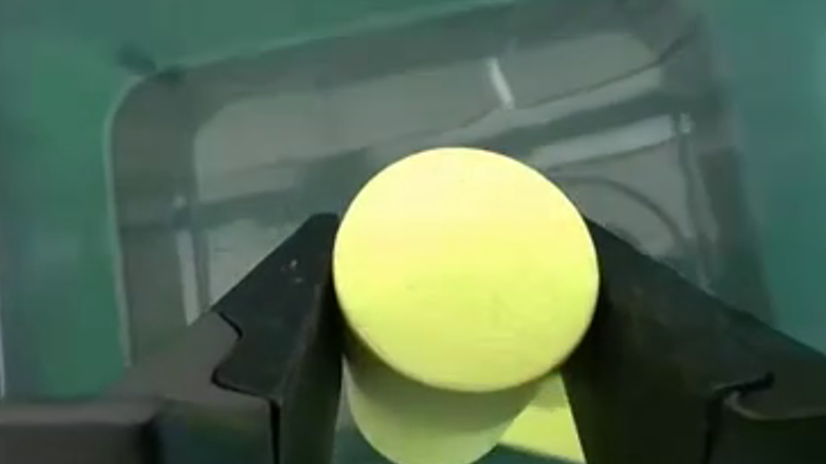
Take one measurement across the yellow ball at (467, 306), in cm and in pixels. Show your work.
Physical size ≈ 2.8 cm
Edges: (345, 323), (597, 290)
Size in pixels = √((597 − 345)² + (323 − 290)²) = 254 px
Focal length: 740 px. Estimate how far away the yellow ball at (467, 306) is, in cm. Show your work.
Depth = focal length × physical size / size in pixels = 740 × 2.8 / 254 = 8.2 cm
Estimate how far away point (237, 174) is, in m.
0.220
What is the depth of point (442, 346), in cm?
7.9
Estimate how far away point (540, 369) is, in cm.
7.8
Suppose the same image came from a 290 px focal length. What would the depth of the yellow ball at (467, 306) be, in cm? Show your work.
Depth = focal length × physical size / size in pixels = 290 × 2.8 / 254 = 3.2 cm
